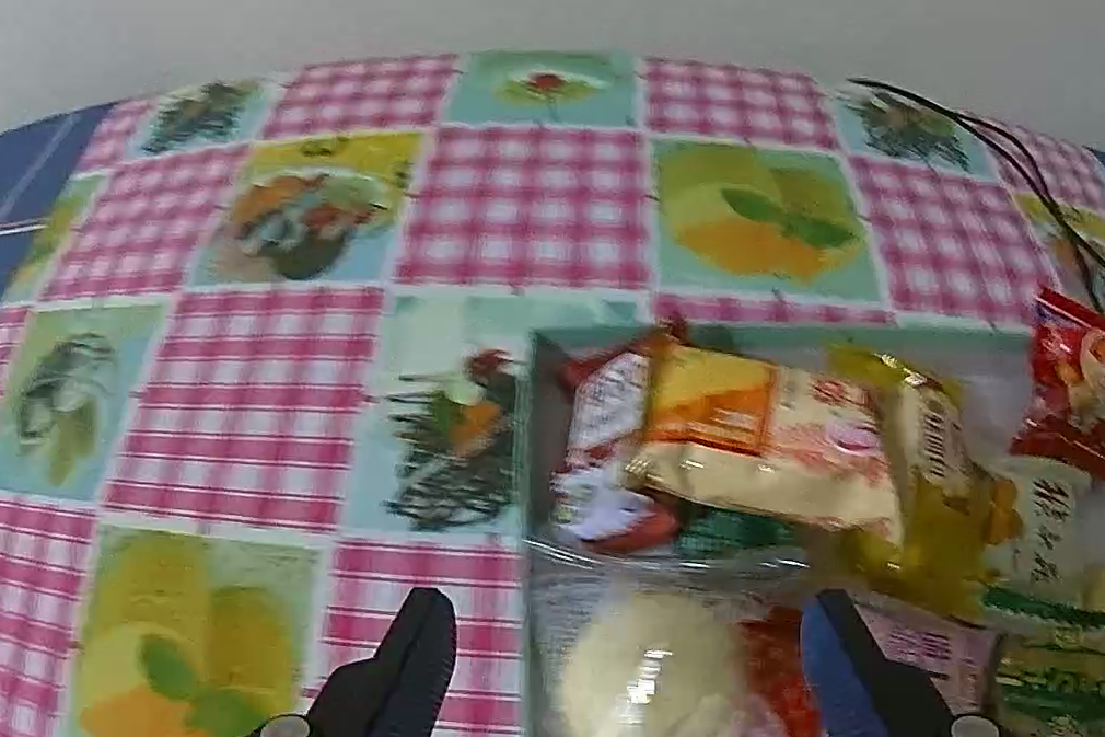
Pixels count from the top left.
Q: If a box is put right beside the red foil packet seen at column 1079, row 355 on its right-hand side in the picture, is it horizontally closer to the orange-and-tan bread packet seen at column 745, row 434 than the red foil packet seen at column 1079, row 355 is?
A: No.
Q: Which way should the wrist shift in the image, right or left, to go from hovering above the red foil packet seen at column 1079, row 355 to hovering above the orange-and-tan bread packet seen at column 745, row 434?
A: Left.
